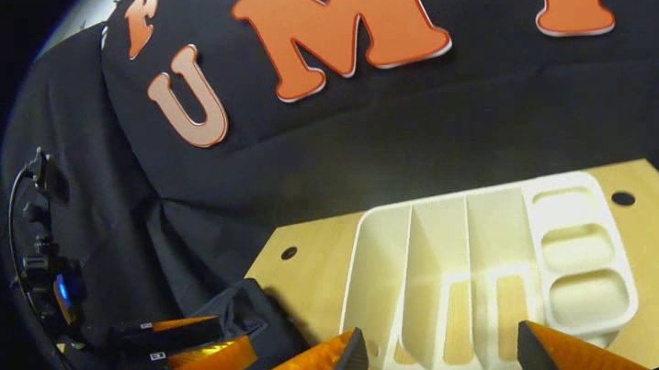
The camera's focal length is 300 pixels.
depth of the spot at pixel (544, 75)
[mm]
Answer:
359 mm
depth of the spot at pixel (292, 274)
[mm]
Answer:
718 mm
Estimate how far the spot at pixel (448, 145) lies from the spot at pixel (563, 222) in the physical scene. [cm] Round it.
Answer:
33 cm
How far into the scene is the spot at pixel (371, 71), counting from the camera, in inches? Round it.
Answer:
19 in
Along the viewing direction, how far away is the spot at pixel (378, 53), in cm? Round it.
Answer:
45 cm
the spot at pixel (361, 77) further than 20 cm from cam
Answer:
yes
